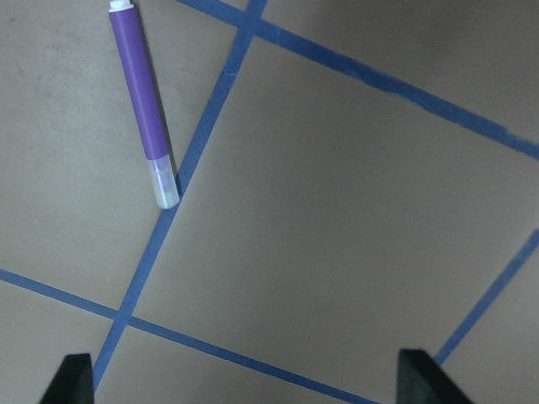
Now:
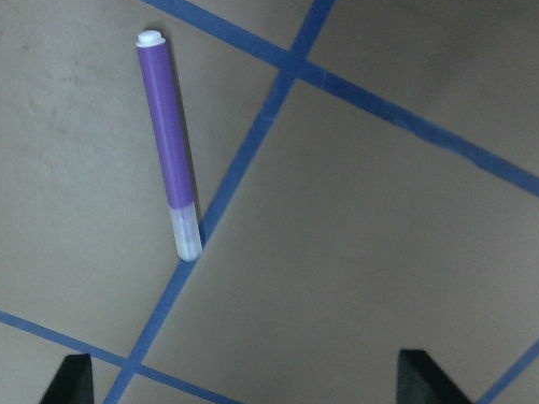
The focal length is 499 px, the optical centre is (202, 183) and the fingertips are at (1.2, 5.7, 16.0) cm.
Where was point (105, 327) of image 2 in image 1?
[96, 280]
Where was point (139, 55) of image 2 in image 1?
[112, 21]
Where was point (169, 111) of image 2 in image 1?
[140, 69]
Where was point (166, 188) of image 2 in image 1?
[143, 143]
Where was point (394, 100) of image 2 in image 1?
[343, 52]
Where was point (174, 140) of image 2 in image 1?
[147, 98]
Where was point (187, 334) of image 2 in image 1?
[172, 283]
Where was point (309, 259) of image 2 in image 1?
[278, 204]
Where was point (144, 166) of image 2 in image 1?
[122, 123]
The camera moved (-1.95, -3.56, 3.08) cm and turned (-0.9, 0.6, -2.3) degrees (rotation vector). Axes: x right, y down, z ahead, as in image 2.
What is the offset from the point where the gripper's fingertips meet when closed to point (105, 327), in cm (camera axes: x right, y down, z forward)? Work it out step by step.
In image 1: (96, 280)
Lens distortion: small
With the camera's turn undone = (96, 280) rotated by (0.9, -0.6, 2.3) degrees = (87, 268)
Shift in y = 268 - 327 = -59 px
Pixels from centre = 268 - 183 = 85 px
Depth = (focal length · move down - pixels from centre · move ahead) / shift = (499 · (-3.56) - 85 · 3.08) / (-59) = (-1776.44 - 261.8) / (-59) = -2038.24 / (-59) = 34.5 cm
Right of the camera = (x - centre x) · depth / focal length = (105 - 202) · 34.5 / 499 = -6.7 cm
Down from the camera = (y - centre y) · depth / focal length = (327 - 183) · 34.5 / 499 = 10.0 cm
From the fingertips = (right, down, depth) - fingertips = (-6.7, 10.0, 34.5) - (1.2, 5.7, 16.0) = (-7.9, 4.3, 18.5) cm
Between the fingers? no
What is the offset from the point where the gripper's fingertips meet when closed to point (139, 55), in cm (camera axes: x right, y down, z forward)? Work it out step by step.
In image 1: (112, 21)
Lens distortion: small
With the camera's turn undone = (112, 21) rotated by (0.9, -0.6, 2.3) degrees = (113, 8)
Shift in y = 8 - 55 = -47 px
Pixels from centre = 8 - 183 = -175 px
Depth = (focal length · move down - pixels from centre · move ahead) / shift = (499 · (-3.56) - (-175) · 3.08) / (-47) = (-1776.44 - (-539)) / (-47) = -1237.44 / (-47) = 26.3 cm
Right of the camera = (x - centre x) · depth / focal length = (139 - 202) · 26.3 / 499 = -3.3 cm
Down from the camera = (y - centre y) · depth / focal length = (55 - 183) · 26.3 / 499 = -6.7 cm
From the fingertips = (right, down, depth) - fingertips = (-3.3, -6.7, 26.3) - (1.2, 5.7, 16.0) = (-4.5, -12.4, 10.3) cm
Between the fingers? no
